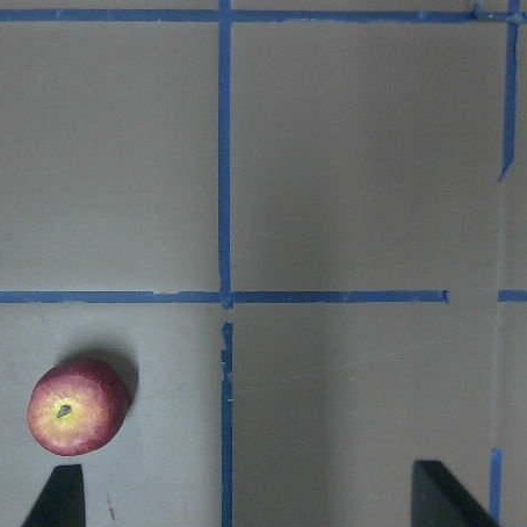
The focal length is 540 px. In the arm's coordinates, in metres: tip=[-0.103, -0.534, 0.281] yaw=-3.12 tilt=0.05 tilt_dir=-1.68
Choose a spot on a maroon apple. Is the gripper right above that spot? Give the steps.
Maroon apple: at (79, 401)
Where the gripper would land: (217, 326)
Error right in the image ≈ -0.109 m
Error up in the image ≈ -0.049 m
Image right, in the arm's axes = (cos(yaw), sin(yaw)) = (cos(-3.12), sin(-3.12)) = (-1.000, -0.022)
Image up, in the arm's axes = (-sin(yaw), cos(yaw)) = (0.022, -1.000)
Move = error right × image right + error up × image up = -0.109 × (-1.000, -0.022) + (-0.049) × (0.022, -1.000) = (0.108, 0.051) m
Goal = tip + move = (-0.103, -0.534) + (0.108, 0.051) = (0.005, -0.483) m
Distance to move = √(0.108² + 0.051²) = 0.119 m
Lined up (within 0.02 m)? 0.119 ≥ 0.02, so no
